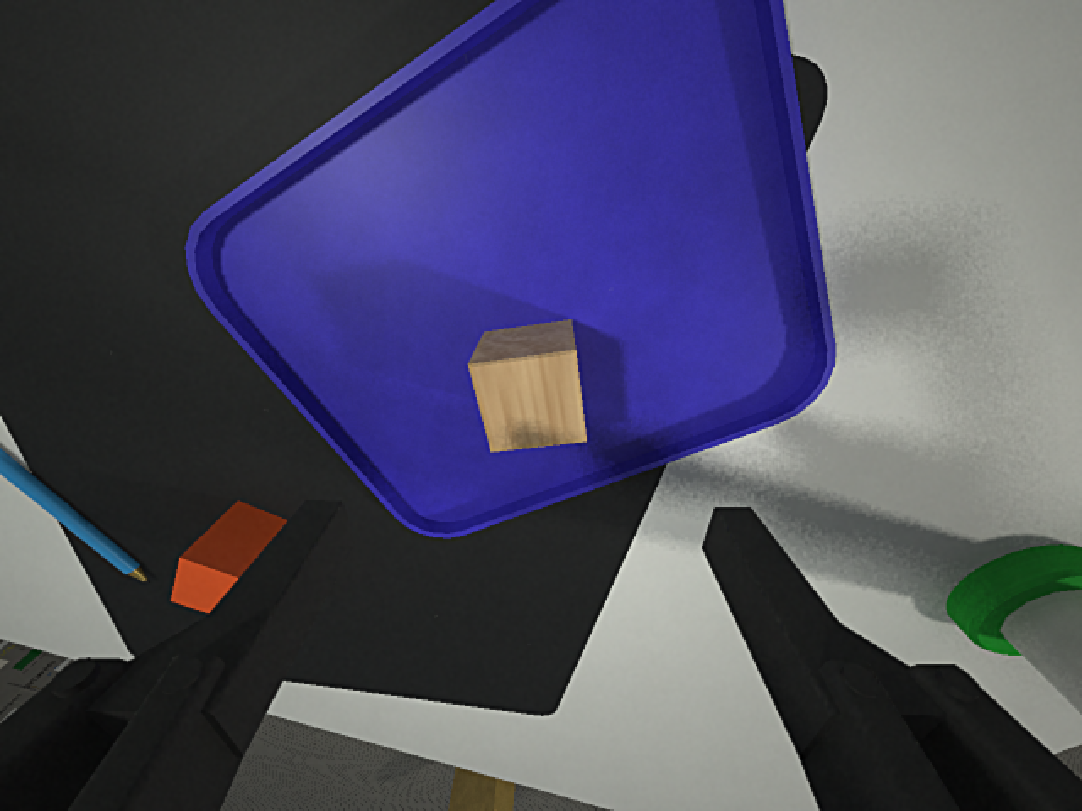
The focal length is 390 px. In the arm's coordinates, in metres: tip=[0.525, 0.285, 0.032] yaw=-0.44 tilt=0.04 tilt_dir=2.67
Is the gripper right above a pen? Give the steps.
Pen: pixel (68, 516)
Going straight down, the gripper lands at: (539, 397)
Gap right in the picture: about -0.305 m
Gap up in the picture: about -0.120 m
Picture right, in the arm's axes = (cos(yaw), sin(yaw)) = (cos(-0.44), sin(-0.44)) = (0.905, -0.426)
Picture up, in the arm's axes = (-sin(yaw), cos(yaw)) = (0.426, 0.905)
Move = gap right * picture right + gap up * picture up = -0.305 * (0.905, -0.426) + (-0.120) * (0.426, 0.905) = (-0.327, 0.021) m
Target = tip + move = (0.525, 0.285) + (-0.327, 0.021) = (0.198, 0.306) m
Distance to move = sqrt((-0.327)^2 + 0.021^2) = 0.328 m
Lined up (within 0.02 m)? 0.328 >= 0.02, so no
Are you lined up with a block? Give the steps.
Block: pixel (528, 386)
Going straight down, the gripper lands at: (539, 397)
Gap right in the picture: about -0.005 m
Gap up in the picture: about 0.005 m
Picture right, in the arm's axes = (cos(yaw), sin(yaw)) = (cos(-0.44), sin(-0.44)) = (0.905, -0.426)
Picture up, in the arm's axes = (-sin(yaw), cos(yaw)) = (0.426, 0.905)
Move = gap right * picture right + gap up * picture up = -0.005 * (0.905, -0.426) + 0.005 * (0.426, 0.905) = (-0.002, 0.007) m
Target = tip + move = (0.525, 0.285) + (-0.002, 0.007) = (0.523, 0.292) m
Distance to move = sqrt((-0.002)^2 + 0.007^2) = 0.007 m
Lined up (within 0.02 m)? 0.007 < 0.02, so yes
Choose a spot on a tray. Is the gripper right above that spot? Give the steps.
Tray: pixel (538, 220)
Going straight down, the gripper lands at: (539, 397)
Gap right in the picture: about -0.004 m
Gap up in the picture: about 0.062 m
Picture right, in the arm's axes = (cos(yaw), sin(yaw)) = (cos(-0.44), sin(-0.44)) = (0.905, -0.426)
Picture up, in the arm's axes = (-sin(yaw), cos(yaw)) = (0.426, 0.905)
Move = gap right * picture right + gap up * picture up = -0.004 * (0.905, -0.426) + 0.062 * (0.426, 0.905) = (0.023, 0.058) m
Target = tip + move = (0.525, 0.285) + (0.023, 0.058) = (0.548, 0.343) m
Distance to move = sqrt(0.023^2 + 0.058^2) = 0.062 m
Lined up (within 0.02 m)? 0.062 >= 0.02, so no
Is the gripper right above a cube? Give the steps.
Cube: pixel (222, 555)
Going straight down, the gripper lands at: (539, 397)
Gap right in the picture: about -0.179 m
Gap up in the picture: about -0.114 m
Picture right, in the arm's axes = (cos(yaw), sin(yaw)) = (cos(-0.44), sin(-0.44)) = (0.905, -0.426)
Picture up, in the arm's axes = (-sin(yaw), cos(yaw)) = (0.426, 0.905)
Move = gap right * picture right + gap up * picture up = -0.179 * (0.905, -0.426) + (-0.114) * (0.426, 0.905) = (-0.211, -0.027) m
Target = tip + move = (0.525, 0.285) + (-0.211, -0.027) = (0.314, 0.258) m
Distance to move = sqrt((-0.211)^2 + (-0.027)^2) = 0.213 m
Lined up (within 0.02 m)? 0.213 >= 0.02, so no
